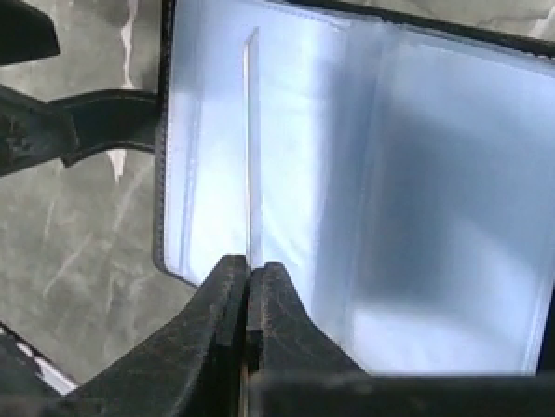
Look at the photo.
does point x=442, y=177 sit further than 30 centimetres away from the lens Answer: No
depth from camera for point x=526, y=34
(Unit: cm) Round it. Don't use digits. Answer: Seventeen centimetres
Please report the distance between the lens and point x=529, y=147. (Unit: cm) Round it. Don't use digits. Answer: Sixteen centimetres
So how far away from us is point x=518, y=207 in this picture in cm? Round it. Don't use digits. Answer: Sixteen centimetres
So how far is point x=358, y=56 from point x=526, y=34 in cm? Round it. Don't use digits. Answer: Four centimetres
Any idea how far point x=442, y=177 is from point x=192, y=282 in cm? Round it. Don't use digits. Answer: Ten centimetres
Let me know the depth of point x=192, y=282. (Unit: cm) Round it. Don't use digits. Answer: Twenty-five centimetres
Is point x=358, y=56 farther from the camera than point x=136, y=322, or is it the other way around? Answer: Point x=136, y=322
